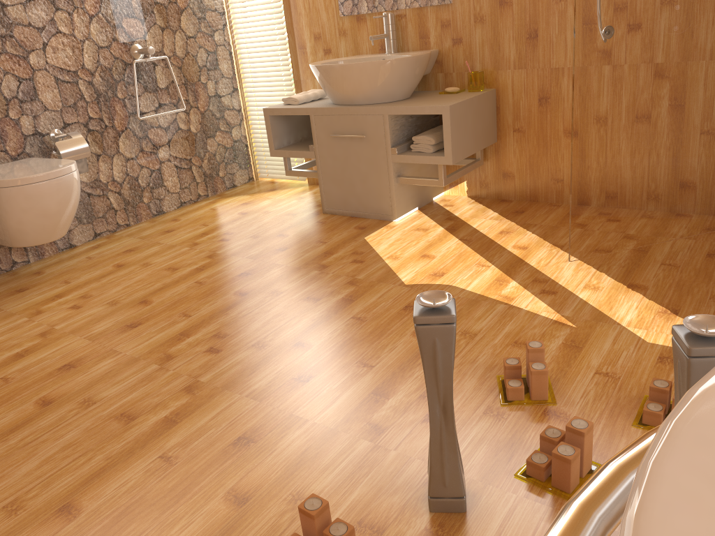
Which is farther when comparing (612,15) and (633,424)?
(612,15)

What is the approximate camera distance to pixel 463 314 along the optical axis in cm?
211

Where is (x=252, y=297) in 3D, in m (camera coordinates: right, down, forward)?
(-0.41, 0.12, 2.43)

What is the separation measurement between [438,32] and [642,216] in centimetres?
144

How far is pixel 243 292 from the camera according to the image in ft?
8.16

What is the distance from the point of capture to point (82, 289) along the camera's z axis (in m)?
2.71

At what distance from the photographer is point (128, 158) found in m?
3.46

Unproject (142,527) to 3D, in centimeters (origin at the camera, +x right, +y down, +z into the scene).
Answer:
(-47, 56, 134)

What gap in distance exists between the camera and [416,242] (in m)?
2.81

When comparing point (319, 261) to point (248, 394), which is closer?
point (248, 394)

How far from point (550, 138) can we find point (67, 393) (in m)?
2.37

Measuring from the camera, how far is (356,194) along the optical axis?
10.5ft

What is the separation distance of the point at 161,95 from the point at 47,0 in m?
0.76

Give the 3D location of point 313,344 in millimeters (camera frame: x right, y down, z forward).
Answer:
(-143, 250, 2027)

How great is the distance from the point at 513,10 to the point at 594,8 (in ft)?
3.05

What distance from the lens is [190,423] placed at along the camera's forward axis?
1.68 meters

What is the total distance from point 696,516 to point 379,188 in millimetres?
2815

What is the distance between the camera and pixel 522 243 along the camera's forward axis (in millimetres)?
2663

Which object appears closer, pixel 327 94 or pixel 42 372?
pixel 42 372

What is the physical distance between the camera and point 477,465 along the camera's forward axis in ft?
4.63

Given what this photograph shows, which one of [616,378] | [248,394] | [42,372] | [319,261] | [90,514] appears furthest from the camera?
[319,261]

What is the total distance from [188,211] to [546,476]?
114 inches

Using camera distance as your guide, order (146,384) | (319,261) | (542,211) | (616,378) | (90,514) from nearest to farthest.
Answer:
(90,514)
(616,378)
(146,384)
(319,261)
(542,211)
